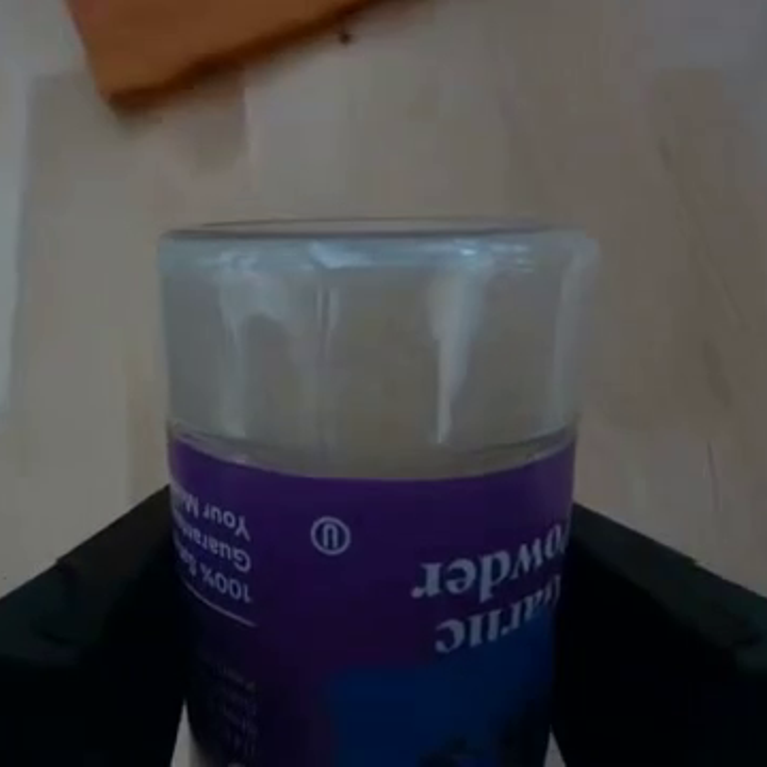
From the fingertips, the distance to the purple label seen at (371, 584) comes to 46mm.
